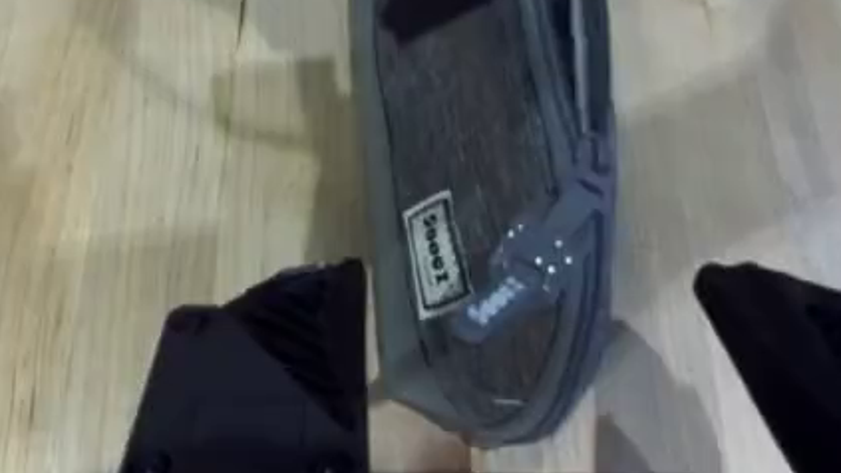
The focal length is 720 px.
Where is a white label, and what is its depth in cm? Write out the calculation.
Location: (444, 287)
Opposite edges: (423, 201), (447, 310)
Apparent span = √((447 - 423)² + (310 - 201)²) = 112 px
Actual span ≈ 3.5 cm
Distance from the camera = focal length · actual span / apparent span = 720 · 3.5 / 112 = 22.5 cm
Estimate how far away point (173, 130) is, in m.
0.282
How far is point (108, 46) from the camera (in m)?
0.294
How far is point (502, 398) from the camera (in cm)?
20.2
